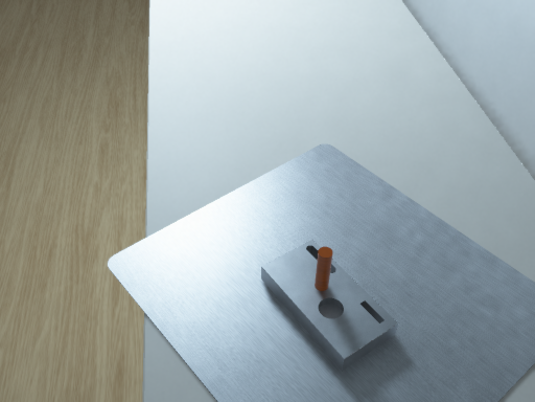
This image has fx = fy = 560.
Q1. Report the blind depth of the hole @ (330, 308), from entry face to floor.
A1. 1.0 cm

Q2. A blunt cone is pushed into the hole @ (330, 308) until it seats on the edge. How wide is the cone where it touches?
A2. 2.7 cm

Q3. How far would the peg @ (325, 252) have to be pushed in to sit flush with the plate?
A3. 5.5 cm

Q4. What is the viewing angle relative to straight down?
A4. 47 degrees

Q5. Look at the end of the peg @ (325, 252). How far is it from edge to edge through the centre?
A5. 1.5 cm

